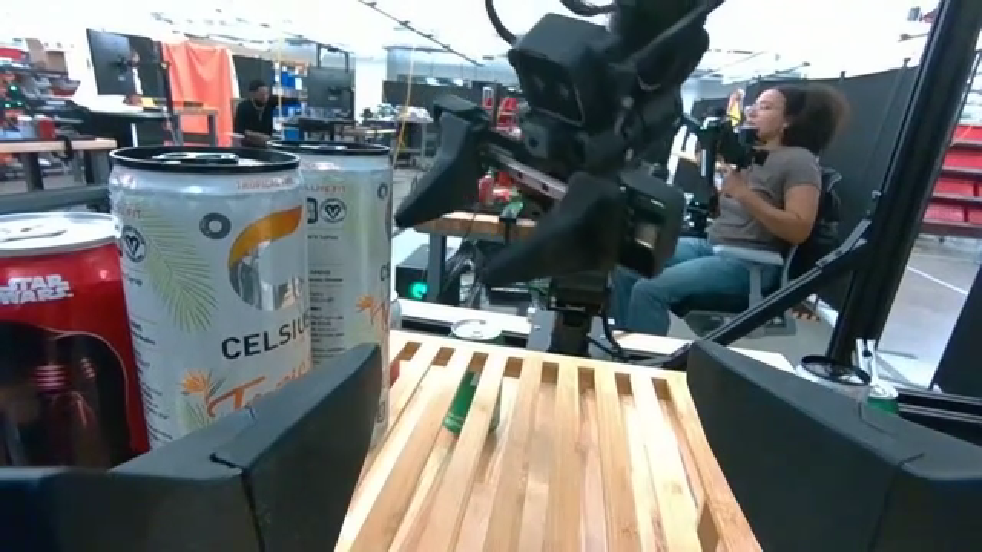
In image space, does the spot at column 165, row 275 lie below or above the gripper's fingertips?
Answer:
above
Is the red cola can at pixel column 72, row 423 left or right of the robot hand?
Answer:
left
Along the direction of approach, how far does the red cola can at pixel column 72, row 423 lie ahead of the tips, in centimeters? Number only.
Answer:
5.2
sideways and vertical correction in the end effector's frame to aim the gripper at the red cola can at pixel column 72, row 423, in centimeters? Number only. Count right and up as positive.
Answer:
[-16.2, -5.4]
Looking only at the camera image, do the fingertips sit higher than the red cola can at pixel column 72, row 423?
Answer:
yes
